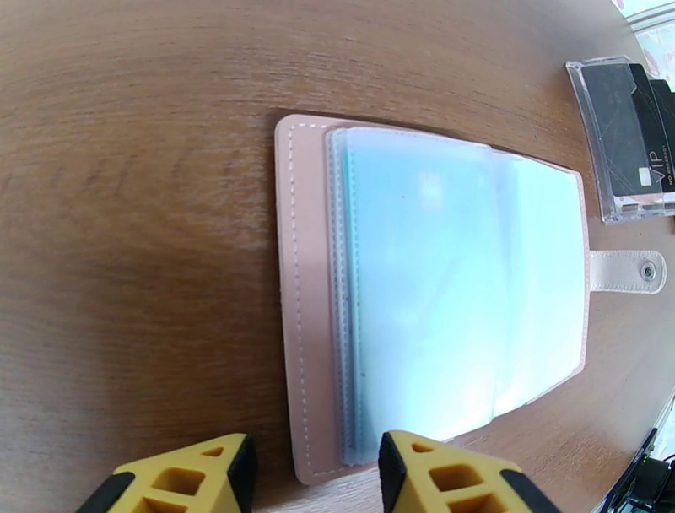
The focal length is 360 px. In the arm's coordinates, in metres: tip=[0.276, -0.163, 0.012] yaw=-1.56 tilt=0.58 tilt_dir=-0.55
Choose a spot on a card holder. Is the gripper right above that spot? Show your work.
Card holder: pixel (430, 287)
Going straight down, the gripper lands at: (329, 437)
Offset right in the image ≈ 0.030 m
Offset up in the image ≈ 0.042 m
Image right, in the arm's axes = (cos(yaw), sin(yaw)) = (cos(-1.56), sin(-1.56)) = (0.011, -1.000)
Image up, in the arm's axes = (-sin(yaw), cos(yaw)) = (1.000, 0.011)
Move = offset right × image right + offset up × image up = 0.030 × (0.011, -1.000) + 0.042 × (1.000, 0.011) = (0.042, -0.030) m
Target = tip + move = (0.276, -0.163) + (0.042, -0.030) = (0.318, -0.193) m
Length of the move = √(0.042² + (-0.030)²) = 0.052 m
Lined up (within 0.02 m)? 0.052 ≥ 0.02, so no
